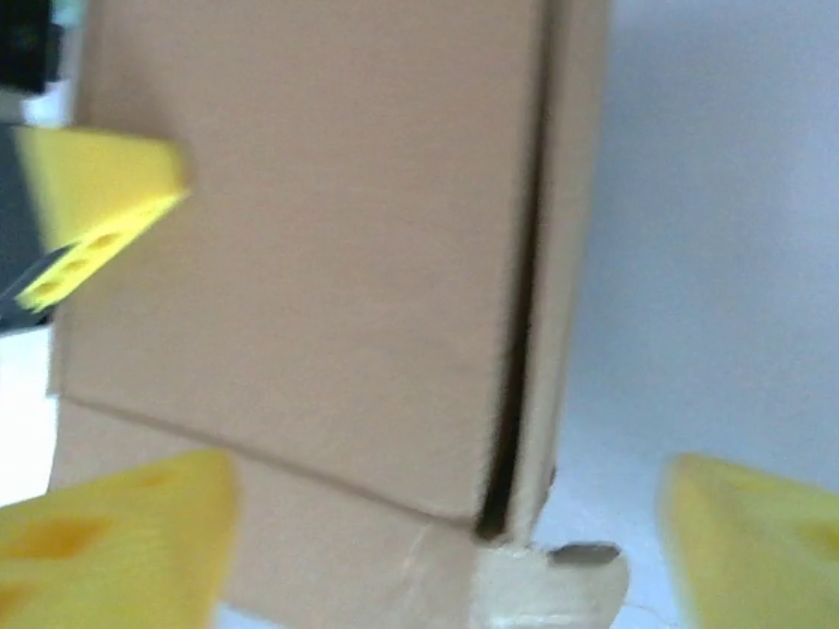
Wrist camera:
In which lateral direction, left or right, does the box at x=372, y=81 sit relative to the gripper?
left
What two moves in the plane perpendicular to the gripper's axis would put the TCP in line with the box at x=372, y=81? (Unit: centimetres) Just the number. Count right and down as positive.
[-2.0, -4.8]
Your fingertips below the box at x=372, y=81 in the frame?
yes
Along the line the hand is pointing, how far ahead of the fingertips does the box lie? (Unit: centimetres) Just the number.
8.5
